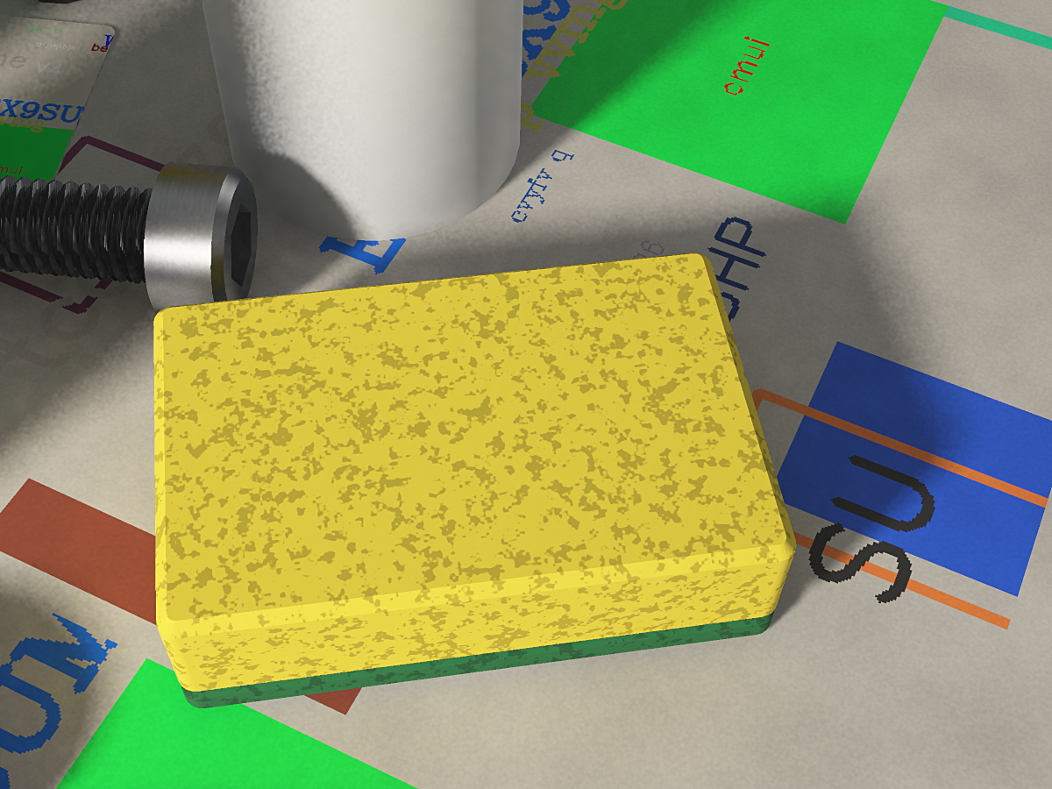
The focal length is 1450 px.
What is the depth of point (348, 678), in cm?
25.0
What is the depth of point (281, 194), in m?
0.312
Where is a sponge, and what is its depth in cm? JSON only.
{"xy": [457, 479], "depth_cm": 24.5}
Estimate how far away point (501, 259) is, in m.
0.314
